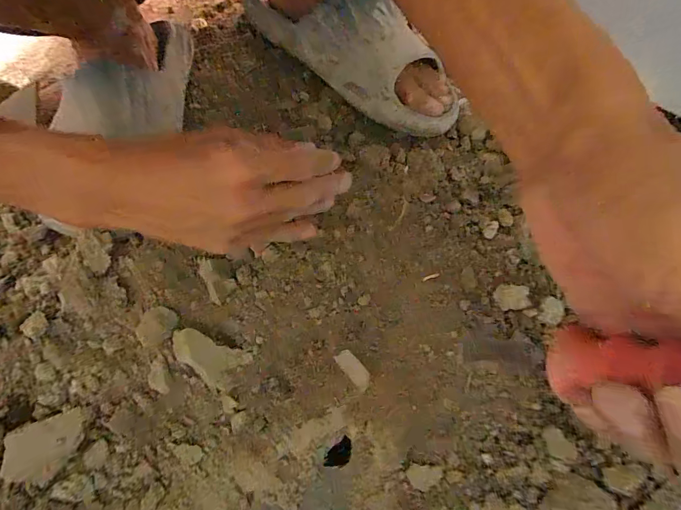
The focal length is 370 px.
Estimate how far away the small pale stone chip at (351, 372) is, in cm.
29.6
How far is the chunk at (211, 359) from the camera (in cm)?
30.5
